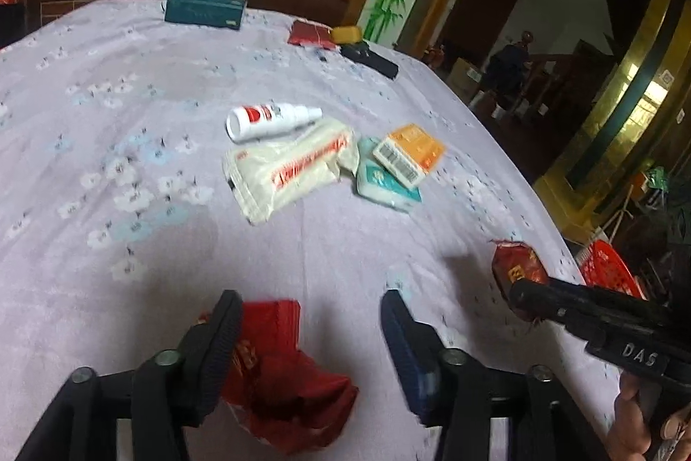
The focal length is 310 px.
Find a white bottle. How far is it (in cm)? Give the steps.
Location: (247, 122)
Opposite edges: (271, 103), (277, 135)
Apparent size = √((277 - 271)² + (135 - 103)²) = 33 px
Actual size ≈ 2.8 cm
Distance = focal length · actual size / apparent size = 310 · 2.8 / 33 = 26.3 cm
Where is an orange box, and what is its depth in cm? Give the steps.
Location: (407, 152)
Opposite edges: (388, 134), (430, 171)
Apparent size = √((430 - 388)² + (171 - 134)²) = 56 px
Actual size ≈ 4.4 cm
Distance = focal length · actual size / apparent size = 310 · 4.4 / 56 = 24.4 cm
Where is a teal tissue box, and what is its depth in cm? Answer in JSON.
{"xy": [203, 9], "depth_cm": 42.9}
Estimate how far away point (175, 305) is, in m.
0.150
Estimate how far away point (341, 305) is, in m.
0.180
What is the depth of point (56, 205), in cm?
15.8
